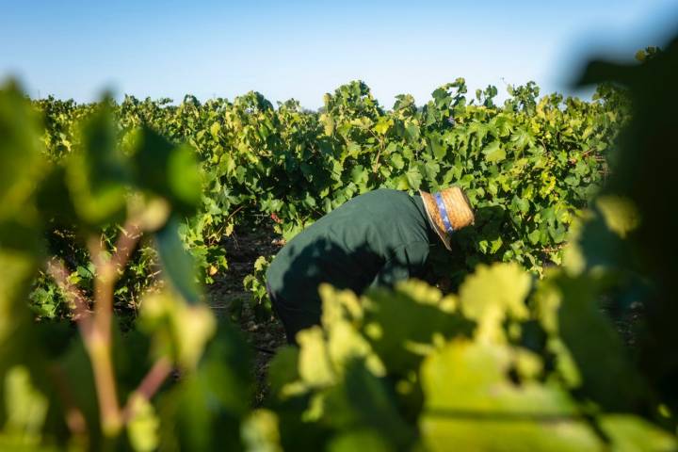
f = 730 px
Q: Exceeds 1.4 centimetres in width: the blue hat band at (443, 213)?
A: Yes
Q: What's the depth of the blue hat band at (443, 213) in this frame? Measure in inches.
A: About 127.6 inches
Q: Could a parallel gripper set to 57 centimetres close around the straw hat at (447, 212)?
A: Yes
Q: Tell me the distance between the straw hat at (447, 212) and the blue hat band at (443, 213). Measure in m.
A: About 0.017 metres
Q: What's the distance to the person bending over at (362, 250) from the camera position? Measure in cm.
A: About 304.8 centimetres
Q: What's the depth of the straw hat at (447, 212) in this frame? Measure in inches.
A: About 127.6 inches
